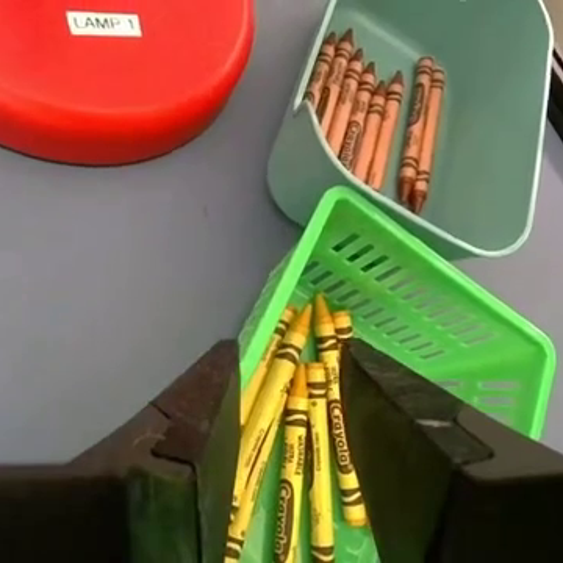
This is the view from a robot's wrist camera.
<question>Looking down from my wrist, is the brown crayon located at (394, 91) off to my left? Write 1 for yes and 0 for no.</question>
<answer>0</answer>
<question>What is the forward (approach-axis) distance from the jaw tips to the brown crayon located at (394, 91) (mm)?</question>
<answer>182 mm.</answer>
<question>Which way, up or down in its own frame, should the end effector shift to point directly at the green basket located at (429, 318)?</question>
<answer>Down.</answer>
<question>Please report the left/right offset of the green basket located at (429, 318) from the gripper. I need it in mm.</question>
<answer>63 mm to the right.</answer>
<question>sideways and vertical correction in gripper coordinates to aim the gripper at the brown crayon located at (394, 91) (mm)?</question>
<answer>65 mm to the right, 56 mm up.</answer>
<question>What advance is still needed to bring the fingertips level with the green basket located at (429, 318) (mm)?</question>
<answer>91 mm.</answer>
